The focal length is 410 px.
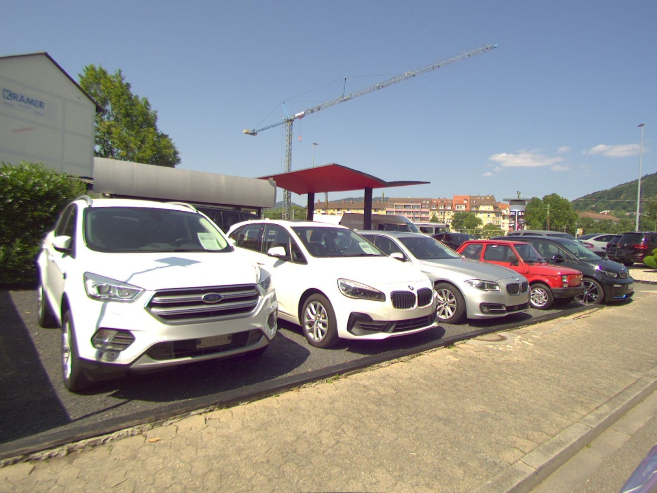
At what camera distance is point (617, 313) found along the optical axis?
815 centimetres

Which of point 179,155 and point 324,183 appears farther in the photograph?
point 179,155

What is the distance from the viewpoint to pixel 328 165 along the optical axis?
1885cm

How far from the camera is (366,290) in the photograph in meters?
4.69

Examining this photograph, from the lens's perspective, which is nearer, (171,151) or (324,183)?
(324,183)

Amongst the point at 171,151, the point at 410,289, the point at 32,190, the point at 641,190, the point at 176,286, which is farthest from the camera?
the point at 171,151

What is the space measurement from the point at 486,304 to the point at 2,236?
8.81 metres

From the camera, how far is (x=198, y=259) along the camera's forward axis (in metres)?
3.78

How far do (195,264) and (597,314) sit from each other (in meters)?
7.95

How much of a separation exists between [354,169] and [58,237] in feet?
52.2

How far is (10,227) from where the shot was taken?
8.02 metres

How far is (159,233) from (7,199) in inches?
192

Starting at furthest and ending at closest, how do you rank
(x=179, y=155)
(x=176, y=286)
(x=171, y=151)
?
(x=179, y=155) > (x=171, y=151) > (x=176, y=286)

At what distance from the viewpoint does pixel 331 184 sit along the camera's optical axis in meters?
22.5

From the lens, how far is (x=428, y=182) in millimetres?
22700

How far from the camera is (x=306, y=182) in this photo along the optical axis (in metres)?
23.3

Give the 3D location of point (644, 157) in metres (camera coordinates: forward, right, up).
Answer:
(30.81, 24.63, 6.62)

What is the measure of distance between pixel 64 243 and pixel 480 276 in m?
5.41

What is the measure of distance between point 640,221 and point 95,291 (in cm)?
3801

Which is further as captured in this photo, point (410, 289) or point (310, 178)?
point (310, 178)

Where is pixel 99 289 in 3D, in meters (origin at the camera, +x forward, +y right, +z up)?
(3.29, -1.81, -0.32)

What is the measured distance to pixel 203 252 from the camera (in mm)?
4106

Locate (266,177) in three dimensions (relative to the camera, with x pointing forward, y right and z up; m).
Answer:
(23.38, -3.51, 3.81)
